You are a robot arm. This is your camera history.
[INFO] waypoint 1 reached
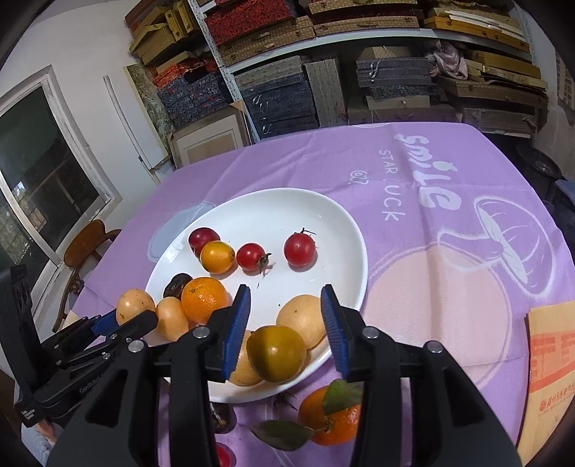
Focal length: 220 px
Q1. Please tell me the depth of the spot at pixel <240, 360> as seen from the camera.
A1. about 5.3 inches

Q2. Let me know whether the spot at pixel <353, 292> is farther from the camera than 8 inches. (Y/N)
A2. N

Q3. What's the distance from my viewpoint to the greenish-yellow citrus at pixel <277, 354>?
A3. about 4.5 inches

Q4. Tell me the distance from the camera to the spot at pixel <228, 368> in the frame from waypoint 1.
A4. about 2.5 inches

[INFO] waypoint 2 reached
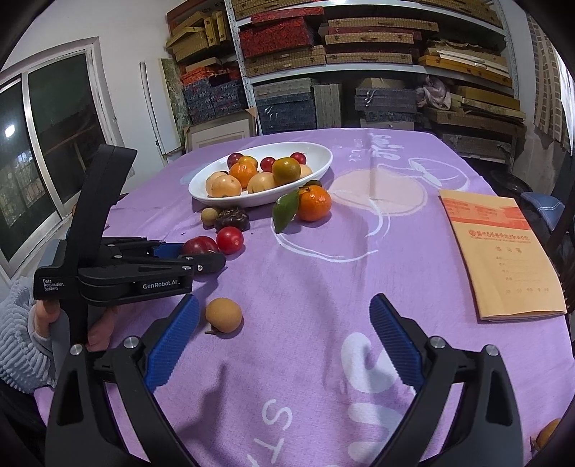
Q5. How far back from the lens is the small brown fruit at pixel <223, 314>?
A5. about 6.1 inches

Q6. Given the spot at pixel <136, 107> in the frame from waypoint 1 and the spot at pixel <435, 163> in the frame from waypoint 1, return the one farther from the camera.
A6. the spot at pixel <136, 107> in the frame from waypoint 1

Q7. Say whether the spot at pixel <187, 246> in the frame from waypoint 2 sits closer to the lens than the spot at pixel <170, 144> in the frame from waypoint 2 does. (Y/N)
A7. Y

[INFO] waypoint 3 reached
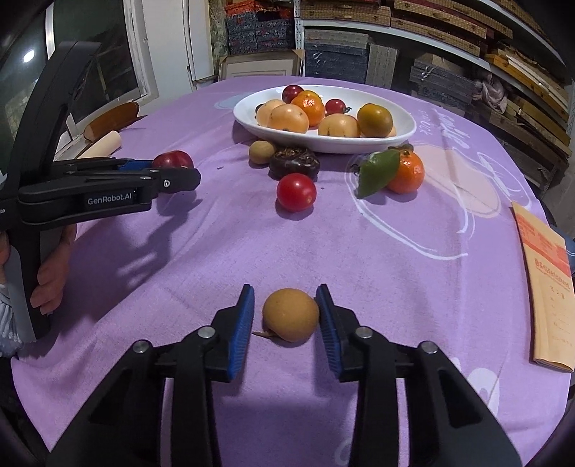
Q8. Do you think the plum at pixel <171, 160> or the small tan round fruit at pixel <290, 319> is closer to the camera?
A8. the small tan round fruit

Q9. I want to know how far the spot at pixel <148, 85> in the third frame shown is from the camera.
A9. about 38.3 inches

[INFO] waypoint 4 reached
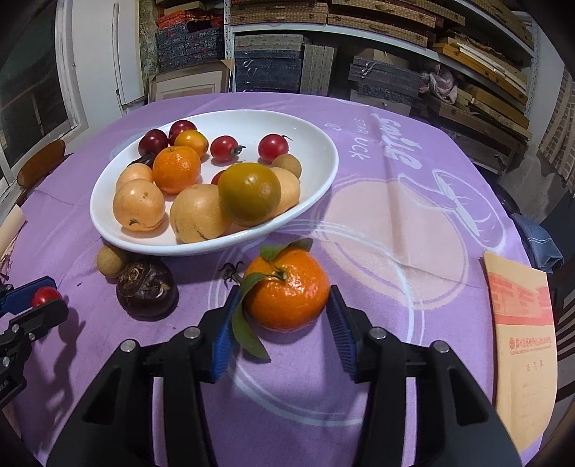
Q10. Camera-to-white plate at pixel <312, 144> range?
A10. about 8.8 inches

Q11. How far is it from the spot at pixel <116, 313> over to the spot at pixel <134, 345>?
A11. about 3.4 inches

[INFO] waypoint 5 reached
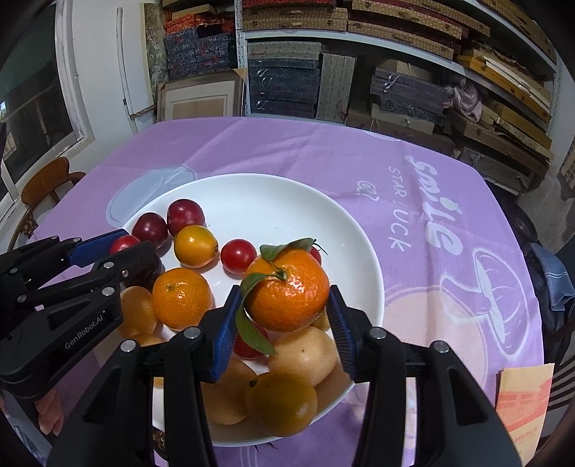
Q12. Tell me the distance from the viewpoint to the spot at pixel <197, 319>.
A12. about 5.5 inches

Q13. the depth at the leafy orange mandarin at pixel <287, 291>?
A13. about 3.7 inches

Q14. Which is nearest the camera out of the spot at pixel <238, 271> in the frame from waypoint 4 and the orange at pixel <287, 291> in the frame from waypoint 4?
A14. the orange at pixel <287, 291> in the frame from waypoint 4

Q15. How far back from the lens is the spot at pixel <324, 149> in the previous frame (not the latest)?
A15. about 8.2 inches

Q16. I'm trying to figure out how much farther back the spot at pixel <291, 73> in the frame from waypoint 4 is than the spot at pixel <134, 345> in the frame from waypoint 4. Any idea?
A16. about 36.5 inches

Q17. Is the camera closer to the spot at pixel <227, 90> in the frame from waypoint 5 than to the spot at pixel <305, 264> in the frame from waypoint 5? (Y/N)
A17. N

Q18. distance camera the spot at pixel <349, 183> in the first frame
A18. about 12.3 inches

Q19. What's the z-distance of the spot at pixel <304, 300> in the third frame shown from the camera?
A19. about 4.2 inches

